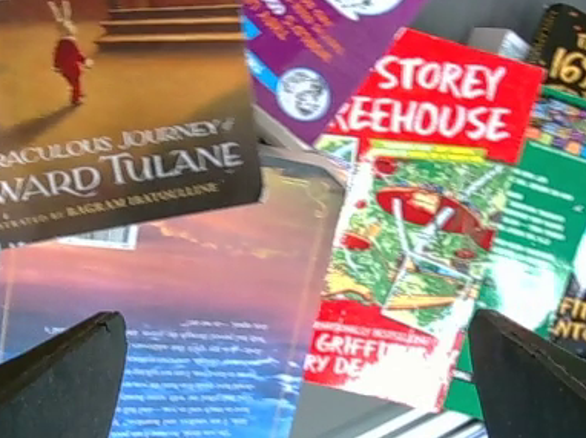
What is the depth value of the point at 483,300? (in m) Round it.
0.35 metres.
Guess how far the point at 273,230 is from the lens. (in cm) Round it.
28 centimetres.
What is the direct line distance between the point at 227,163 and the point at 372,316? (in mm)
145 millimetres.
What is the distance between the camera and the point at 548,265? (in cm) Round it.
35 centimetres.
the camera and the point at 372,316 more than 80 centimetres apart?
Nope.
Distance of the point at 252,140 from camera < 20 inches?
Yep.
